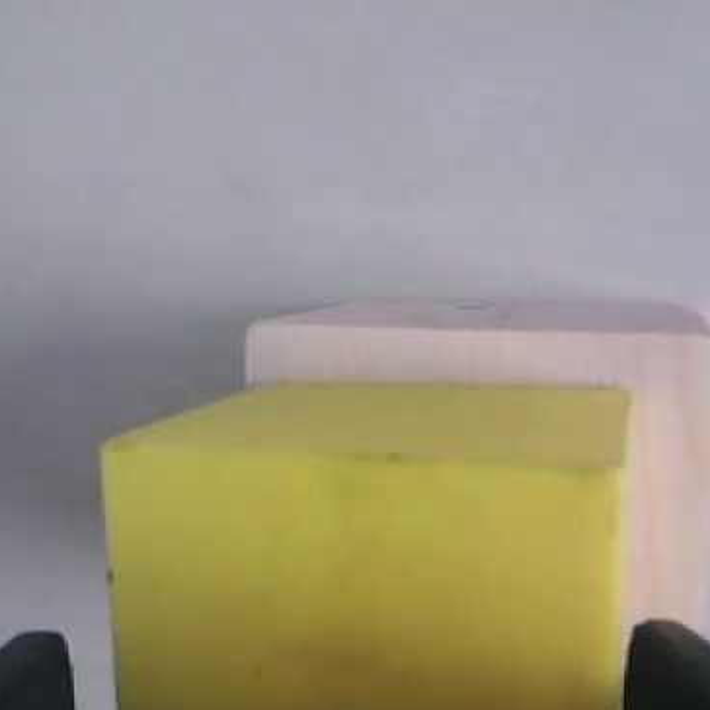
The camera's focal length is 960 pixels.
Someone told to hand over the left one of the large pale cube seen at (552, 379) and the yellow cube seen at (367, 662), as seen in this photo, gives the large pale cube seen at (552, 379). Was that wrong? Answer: yes
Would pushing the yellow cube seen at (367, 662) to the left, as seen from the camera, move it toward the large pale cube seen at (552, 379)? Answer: no
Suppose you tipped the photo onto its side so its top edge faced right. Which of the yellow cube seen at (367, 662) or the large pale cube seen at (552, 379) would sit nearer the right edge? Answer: the large pale cube
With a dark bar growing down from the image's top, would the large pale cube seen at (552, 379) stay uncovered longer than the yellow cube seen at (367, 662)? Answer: no
